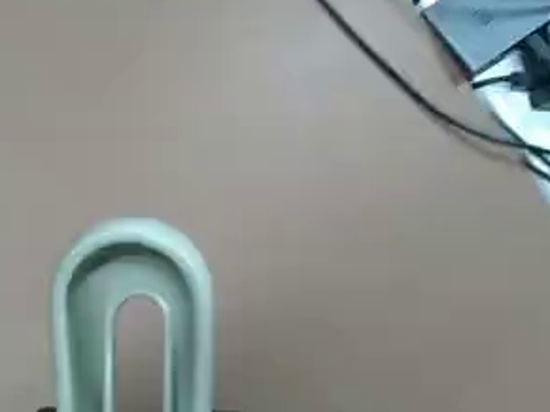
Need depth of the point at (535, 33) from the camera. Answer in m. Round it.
0.60 metres, roughly.
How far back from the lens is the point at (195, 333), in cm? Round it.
I'd estimate 14 centimetres.
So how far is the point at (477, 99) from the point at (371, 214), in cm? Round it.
Approximately 14 centimetres.
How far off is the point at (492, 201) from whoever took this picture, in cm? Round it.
Maybe 57 centimetres.
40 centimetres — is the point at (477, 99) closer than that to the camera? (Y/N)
N
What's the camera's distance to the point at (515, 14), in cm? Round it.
59 centimetres, roughly.
